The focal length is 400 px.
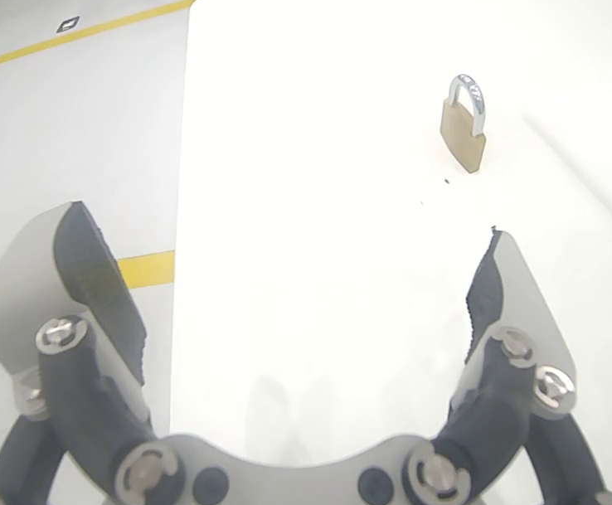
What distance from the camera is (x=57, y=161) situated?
1600 millimetres

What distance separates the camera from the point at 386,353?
9.18 inches

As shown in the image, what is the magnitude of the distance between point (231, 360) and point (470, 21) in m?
0.355

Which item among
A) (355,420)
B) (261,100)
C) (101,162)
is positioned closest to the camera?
(355,420)

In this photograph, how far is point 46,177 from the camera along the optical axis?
1.567 m

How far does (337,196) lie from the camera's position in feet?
0.945

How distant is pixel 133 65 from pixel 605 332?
209.9 cm

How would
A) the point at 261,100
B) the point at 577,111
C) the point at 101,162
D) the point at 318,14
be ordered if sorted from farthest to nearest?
the point at 101,162 > the point at 318,14 > the point at 261,100 > the point at 577,111

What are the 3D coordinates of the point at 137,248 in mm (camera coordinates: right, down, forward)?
(-552, -13, 1290)

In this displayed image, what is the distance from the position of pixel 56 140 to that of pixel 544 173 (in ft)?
6.347

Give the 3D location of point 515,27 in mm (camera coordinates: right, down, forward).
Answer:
(186, -198, 331)

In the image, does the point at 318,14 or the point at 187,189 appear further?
the point at 318,14

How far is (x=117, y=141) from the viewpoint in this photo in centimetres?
156.5

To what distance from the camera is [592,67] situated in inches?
11.57

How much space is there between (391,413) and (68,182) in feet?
5.483

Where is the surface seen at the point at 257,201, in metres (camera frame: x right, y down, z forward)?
(-0.037, -0.039, 0.300)

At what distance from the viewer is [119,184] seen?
4.761ft

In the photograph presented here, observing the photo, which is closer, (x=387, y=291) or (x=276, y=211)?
(x=387, y=291)

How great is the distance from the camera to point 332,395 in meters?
0.229

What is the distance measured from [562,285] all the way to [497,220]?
5.3 centimetres

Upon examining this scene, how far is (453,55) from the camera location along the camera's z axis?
33.1 centimetres

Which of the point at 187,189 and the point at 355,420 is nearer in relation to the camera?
the point at 355,420

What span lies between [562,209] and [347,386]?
0.572 feet
